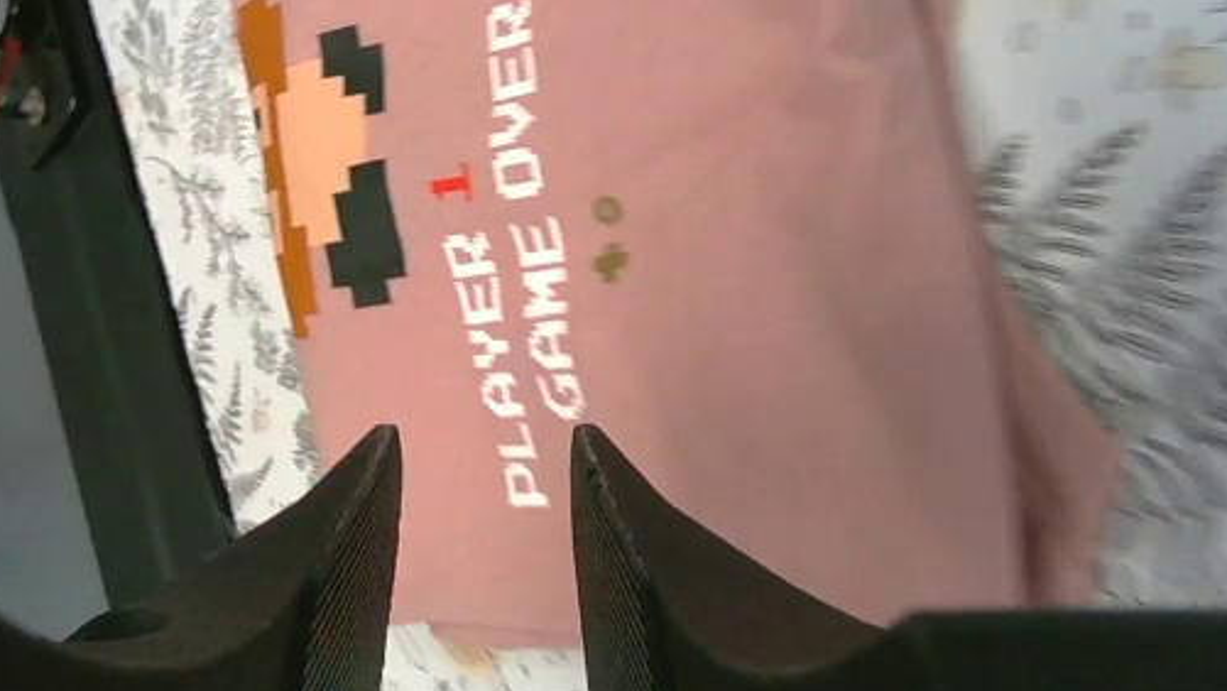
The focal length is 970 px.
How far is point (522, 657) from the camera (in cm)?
30.6
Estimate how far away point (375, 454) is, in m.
0.131
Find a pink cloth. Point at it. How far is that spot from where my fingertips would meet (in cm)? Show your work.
Where the fingertips would meet: pixel (484, 446), depth ≈ 14.9 cm
Pink cloth: pixel (598, 77), depth ≈ 24.3 cm
Forward = object depth - fingertip depth = 24.3 - 14.9 = 9.4 cm
Right of the fingertips ≈ 2.8 cm
Down from the fingertips ≈ -8.1 cm
Total distance = √(forward² + right² + down²) = √(9.4² + 2.8² + (-8.1)²) = 12.7 cm
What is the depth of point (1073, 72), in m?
0.194
